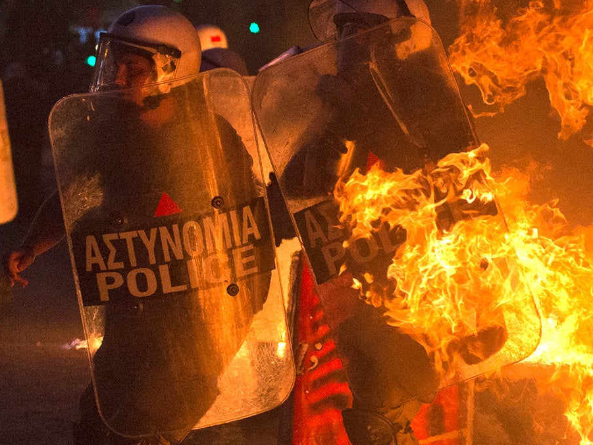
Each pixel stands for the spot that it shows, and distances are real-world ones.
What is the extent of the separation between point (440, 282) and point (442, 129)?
48 centimetres

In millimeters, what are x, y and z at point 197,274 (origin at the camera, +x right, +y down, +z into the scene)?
(-299, 159, 5055)

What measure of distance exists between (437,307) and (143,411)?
95 centimetres

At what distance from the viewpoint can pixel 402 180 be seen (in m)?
5.15

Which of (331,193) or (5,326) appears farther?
(5,326)

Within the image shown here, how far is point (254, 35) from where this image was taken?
23.3 m

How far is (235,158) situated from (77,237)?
555mm

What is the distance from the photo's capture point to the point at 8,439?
25.3ft

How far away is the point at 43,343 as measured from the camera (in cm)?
1042

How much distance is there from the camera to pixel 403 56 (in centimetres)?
524

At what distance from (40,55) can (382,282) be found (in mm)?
35712

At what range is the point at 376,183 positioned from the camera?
16.9ft

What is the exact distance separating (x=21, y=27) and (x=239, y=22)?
20.2ft

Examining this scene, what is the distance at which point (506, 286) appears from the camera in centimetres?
519

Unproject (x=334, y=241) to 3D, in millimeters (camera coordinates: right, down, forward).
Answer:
(118, 58, 5210)

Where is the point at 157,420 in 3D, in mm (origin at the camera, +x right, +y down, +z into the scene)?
(-425, 607, 5105)

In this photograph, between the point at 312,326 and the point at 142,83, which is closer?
the point at 142,83

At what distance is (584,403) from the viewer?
17.9 feet

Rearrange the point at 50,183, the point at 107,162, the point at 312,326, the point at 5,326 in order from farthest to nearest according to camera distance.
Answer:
the point at 50,183, the point at 5,326, the point at 312,326, the point at 107,162

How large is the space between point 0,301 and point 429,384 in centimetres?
712

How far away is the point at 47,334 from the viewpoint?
1082cm

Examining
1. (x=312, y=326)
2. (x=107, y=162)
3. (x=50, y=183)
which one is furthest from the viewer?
(x=50, y=183)

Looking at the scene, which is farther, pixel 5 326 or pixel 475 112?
pixel 5 326
